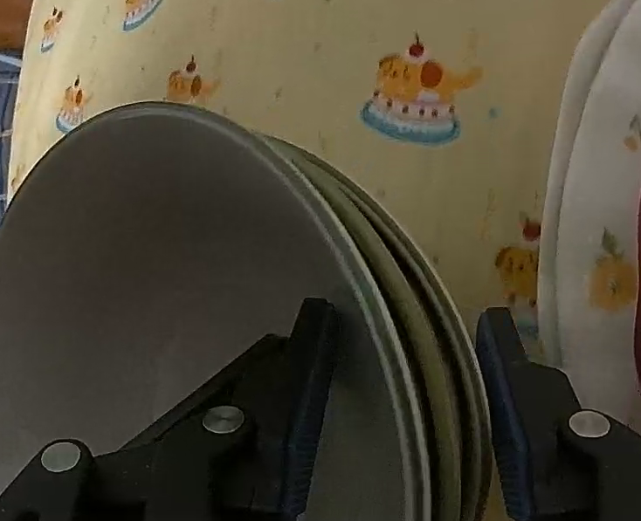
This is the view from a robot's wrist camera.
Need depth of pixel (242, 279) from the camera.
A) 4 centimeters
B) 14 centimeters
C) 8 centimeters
B)
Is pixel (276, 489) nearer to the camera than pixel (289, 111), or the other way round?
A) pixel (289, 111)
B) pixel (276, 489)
B)
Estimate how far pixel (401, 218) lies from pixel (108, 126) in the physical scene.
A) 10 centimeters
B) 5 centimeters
A)
